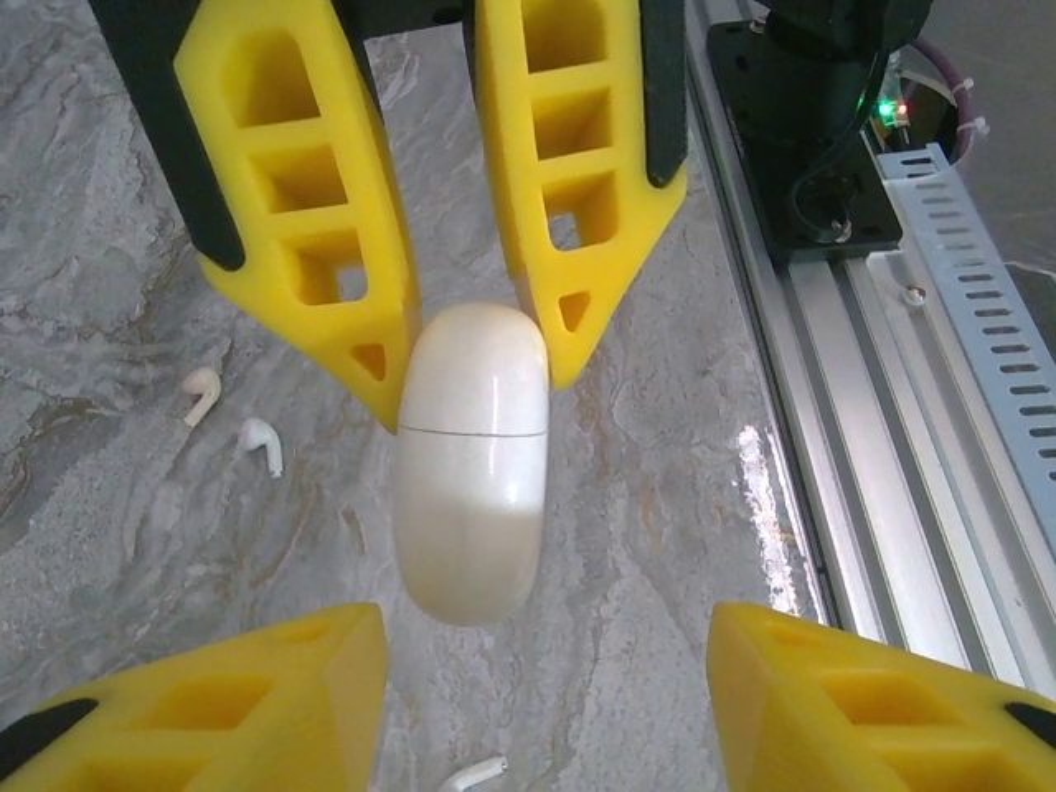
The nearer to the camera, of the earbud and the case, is the case.
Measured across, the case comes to 2.0 centimetres.
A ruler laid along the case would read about 4.4 centimetres.
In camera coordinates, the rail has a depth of 30.4 centimetres.
